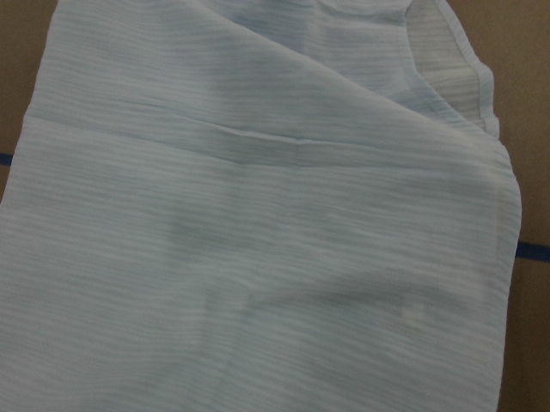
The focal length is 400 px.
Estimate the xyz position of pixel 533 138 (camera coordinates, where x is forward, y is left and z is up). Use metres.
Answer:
(0.251, -0.163, 0.042)

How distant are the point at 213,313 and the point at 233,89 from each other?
16.6 cm

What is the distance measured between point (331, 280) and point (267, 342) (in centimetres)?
5.7

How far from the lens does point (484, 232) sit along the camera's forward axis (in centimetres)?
23.5

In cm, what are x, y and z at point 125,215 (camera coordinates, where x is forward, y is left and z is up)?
(29.5, 11.2, -0.8)

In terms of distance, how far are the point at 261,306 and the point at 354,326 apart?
60 mm

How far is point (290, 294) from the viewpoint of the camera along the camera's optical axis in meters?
0.255

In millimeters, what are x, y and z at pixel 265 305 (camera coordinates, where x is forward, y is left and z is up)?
(259, 7, -66)

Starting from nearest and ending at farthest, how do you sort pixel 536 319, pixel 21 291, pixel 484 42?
1. pixel 536 319
2. pixel 484 42
3. pixel 21 291

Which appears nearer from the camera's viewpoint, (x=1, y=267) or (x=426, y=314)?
(x=426, y=314)

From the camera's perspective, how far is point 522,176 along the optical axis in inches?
9.74

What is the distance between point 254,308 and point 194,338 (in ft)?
0.147

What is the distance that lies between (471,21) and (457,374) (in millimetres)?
235

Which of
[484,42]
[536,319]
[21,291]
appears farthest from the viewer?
[21,291]

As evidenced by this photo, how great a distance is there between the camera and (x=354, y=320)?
24.5cm

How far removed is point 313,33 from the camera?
30.2cm

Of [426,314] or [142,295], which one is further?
[142,295]

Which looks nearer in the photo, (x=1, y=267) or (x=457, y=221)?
(x=457, y=221)

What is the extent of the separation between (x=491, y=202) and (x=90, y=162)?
0.287 m

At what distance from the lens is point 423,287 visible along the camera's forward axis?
0.780 feet

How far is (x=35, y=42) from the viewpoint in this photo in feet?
1.181

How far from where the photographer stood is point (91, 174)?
31.0 cm

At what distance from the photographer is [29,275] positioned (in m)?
0.300
